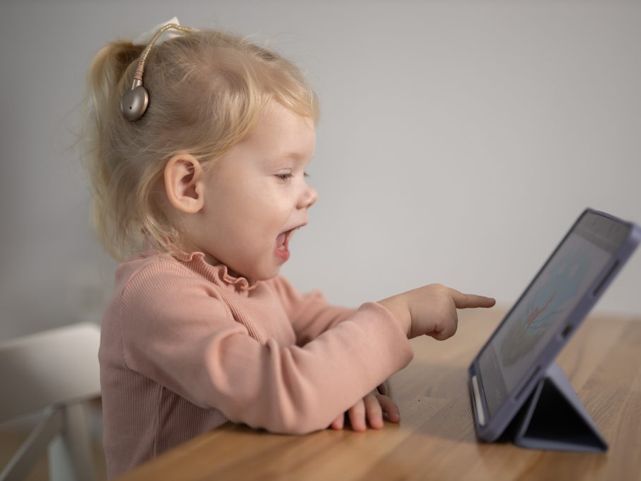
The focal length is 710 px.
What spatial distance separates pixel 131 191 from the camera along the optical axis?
0.90m

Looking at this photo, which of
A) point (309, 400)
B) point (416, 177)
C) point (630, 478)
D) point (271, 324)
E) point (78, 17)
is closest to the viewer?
point (630, 478)

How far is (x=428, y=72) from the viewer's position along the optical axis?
6.81ft

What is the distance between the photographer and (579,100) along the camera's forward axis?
1868 mm

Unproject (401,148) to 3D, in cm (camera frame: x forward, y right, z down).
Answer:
(213, 24, -27)

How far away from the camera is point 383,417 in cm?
66

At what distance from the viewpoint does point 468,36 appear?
200 centimetres

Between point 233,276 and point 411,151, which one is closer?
point 233,276

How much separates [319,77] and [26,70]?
1172 millimetres

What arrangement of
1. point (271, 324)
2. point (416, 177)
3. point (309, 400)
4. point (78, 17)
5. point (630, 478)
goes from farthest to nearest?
point (78, 17)
point (416, 177)
point (271, 324)
point (309, 400)
point (630, 478)

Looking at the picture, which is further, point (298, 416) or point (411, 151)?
point (411, 151)

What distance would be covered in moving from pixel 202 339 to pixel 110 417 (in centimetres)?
21

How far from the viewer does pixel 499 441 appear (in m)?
0.58

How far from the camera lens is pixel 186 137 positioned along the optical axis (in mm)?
850

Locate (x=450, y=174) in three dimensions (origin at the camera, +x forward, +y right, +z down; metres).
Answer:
(2.06, 0.38, -0.19)

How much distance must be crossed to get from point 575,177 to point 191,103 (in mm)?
1333

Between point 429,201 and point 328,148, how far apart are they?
356 millimetres

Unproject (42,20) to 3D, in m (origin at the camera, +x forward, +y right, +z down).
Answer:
(2.61, -1.01, -0.80)

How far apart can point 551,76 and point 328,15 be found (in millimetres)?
716

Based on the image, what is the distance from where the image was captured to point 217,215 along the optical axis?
85cm

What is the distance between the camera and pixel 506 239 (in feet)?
6.54

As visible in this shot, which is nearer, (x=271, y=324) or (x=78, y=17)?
(x=271, y=324)

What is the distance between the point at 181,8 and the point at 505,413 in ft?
7.10
